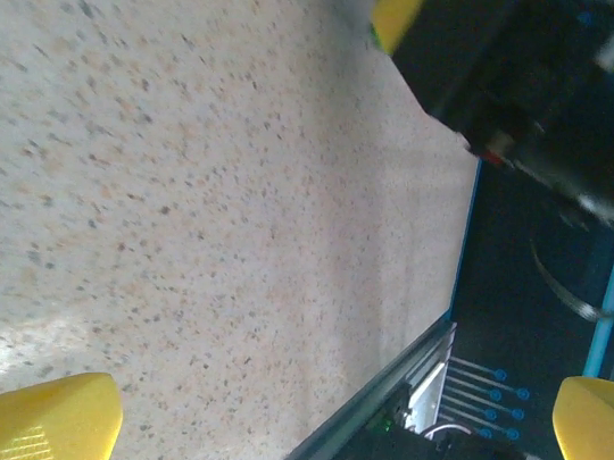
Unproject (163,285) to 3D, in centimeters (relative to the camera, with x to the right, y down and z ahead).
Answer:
(-6.0, 2.3, 18.9)

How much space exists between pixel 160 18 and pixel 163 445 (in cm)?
18.5

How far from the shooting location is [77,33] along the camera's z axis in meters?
0.139

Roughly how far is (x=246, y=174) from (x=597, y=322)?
0.616 metres

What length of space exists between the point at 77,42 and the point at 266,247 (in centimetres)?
13.3

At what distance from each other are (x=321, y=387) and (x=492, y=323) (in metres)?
0.451

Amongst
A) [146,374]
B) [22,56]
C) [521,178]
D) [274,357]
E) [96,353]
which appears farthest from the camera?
[521,178]

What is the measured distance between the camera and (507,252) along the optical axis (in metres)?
0.666

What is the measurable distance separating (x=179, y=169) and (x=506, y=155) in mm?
135

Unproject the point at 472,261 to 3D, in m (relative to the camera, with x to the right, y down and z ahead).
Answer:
(0.266, 0.051, 0.697)

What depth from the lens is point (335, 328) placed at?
0.340 meters

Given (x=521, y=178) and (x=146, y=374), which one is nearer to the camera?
(x=146, y=374)

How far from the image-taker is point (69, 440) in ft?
0.261

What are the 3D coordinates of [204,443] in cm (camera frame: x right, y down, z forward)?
(-5.4, 11.3, 23.4)

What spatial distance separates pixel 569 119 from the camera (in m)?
0.178

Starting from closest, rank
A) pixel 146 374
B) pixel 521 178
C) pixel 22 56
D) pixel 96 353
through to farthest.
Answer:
pixel 22 56, pixel 96 353, pixel 146 374, pixel 521 178

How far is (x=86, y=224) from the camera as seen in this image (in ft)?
0.508

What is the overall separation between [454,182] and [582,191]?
355 millimetres

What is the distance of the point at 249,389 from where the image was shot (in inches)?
10.19

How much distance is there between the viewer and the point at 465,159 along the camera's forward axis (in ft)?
1.823

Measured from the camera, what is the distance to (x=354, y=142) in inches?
11.85

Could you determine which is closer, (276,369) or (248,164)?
(248,164)

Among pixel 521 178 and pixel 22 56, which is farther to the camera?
pixel 521 178
